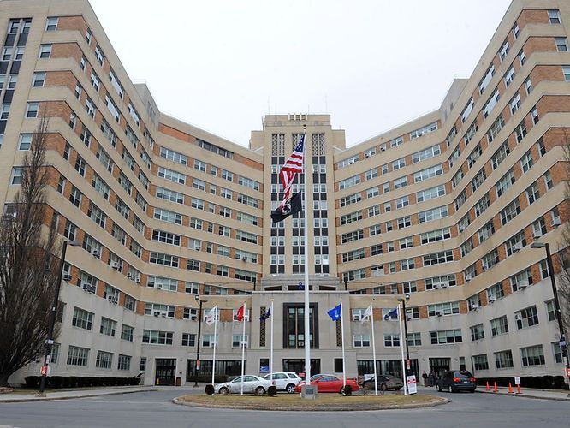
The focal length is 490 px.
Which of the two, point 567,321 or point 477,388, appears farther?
point 477,388

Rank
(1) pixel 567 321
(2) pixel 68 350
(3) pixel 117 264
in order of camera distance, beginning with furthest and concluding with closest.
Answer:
(3) pixel 117 264 → (2) pixel 68 350 → (1) pixel 567 321

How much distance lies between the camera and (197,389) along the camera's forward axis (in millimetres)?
45500

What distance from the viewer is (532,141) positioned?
4312 cm

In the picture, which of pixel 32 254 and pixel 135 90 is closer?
pixel 32 254

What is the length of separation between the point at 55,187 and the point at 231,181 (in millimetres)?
32387

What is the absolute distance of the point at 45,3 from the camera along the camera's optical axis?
48.2 m

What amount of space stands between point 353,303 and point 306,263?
117ft

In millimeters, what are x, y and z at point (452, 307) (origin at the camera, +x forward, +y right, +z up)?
(58375, 20066, -11239)

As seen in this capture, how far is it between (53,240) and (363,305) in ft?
121

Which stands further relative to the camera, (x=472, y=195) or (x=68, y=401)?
(x=472, y=195)

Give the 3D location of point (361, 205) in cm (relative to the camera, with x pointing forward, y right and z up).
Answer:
(7081, 1114, 131)

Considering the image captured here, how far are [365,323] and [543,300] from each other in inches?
900

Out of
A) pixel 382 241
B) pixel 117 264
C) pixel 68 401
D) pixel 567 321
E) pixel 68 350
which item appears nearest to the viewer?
pixel 68 401

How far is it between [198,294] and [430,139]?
122ft

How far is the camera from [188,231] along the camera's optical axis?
211 feet

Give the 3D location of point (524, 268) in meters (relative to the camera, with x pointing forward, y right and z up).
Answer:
(43.59, 21.42, -4.87)

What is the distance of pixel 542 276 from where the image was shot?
134 feet

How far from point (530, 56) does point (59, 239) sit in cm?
4431

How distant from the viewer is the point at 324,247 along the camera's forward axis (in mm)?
71625

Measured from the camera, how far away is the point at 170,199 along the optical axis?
211ft

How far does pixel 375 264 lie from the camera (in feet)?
218

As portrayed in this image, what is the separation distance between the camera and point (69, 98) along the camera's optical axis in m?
43.8
